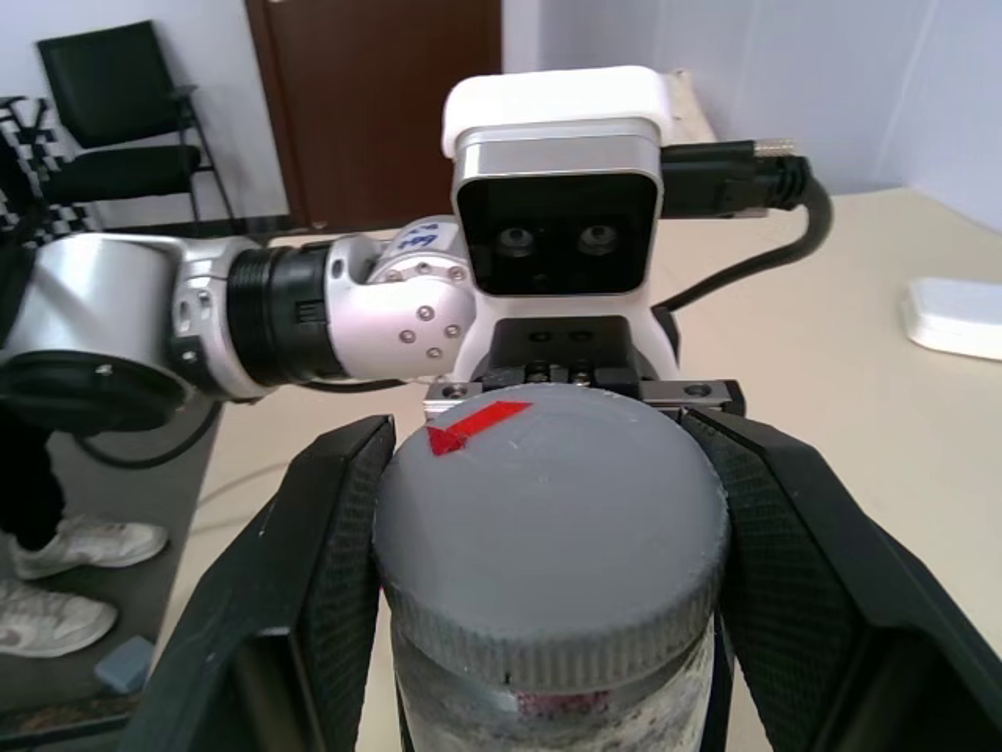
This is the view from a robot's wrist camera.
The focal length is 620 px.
Work out how far the grey ribbed lid is from the camera's viewpoint. In centimeters, please.
=> 7.2
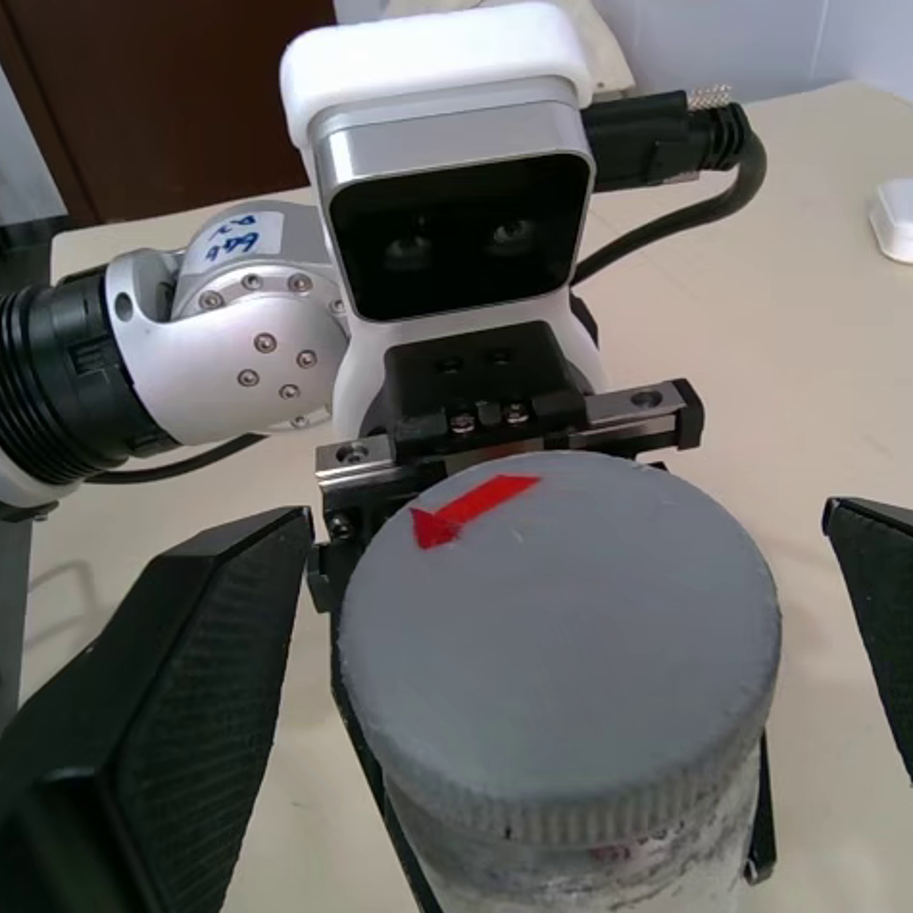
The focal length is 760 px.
Work out how far the grey ribbed lid is from the camera's viewpoint. In centimeters, please.
=> 6.7
